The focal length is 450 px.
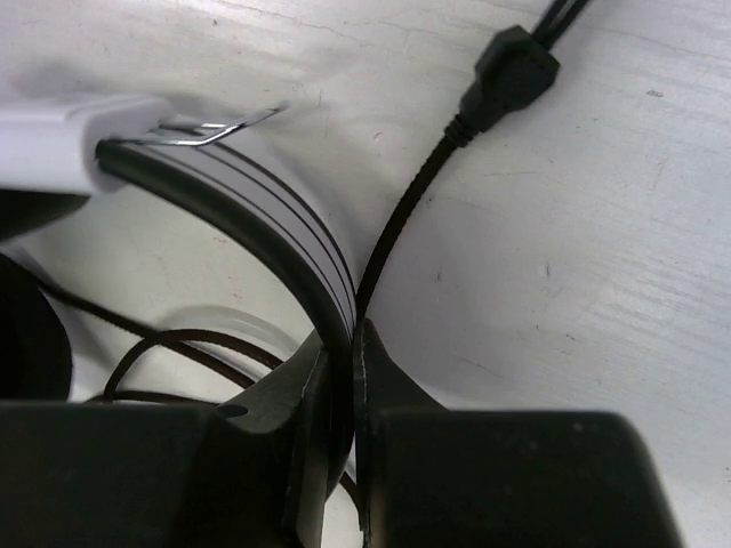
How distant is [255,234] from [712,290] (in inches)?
4.32

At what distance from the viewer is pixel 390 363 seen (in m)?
0.10

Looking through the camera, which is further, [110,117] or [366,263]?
[366,263]

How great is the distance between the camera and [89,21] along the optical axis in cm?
13.9

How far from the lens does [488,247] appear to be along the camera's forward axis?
0.404 ft

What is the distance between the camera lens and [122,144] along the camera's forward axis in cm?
9.5

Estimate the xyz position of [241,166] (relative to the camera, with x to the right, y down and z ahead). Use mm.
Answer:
(-31, -28, 111)

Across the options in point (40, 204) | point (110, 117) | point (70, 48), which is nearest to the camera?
point (110, 117)

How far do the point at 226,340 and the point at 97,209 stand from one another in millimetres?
71

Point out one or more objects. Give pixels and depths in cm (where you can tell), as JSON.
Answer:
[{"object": "loose cord", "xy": [418, 185]}, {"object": "headband", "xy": [268, 223], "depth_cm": 10.3}]

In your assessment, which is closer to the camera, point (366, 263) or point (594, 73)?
point (594, 73)

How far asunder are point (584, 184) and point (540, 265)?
0.02 meters

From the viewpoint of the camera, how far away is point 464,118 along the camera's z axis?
0.360 ft

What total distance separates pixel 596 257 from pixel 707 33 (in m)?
0.05

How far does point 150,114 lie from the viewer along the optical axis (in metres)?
0.11

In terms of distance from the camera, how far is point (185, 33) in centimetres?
12.9

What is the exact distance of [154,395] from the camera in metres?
0.20

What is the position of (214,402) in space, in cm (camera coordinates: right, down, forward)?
(-6.6, 5.3, 19.3)
